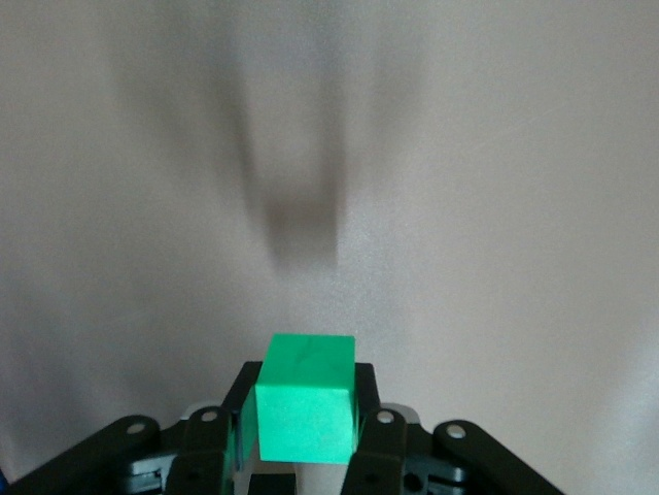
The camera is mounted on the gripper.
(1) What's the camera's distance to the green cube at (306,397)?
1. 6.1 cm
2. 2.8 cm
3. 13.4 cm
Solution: 3
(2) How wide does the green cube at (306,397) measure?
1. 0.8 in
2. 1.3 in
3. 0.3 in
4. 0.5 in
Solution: 2
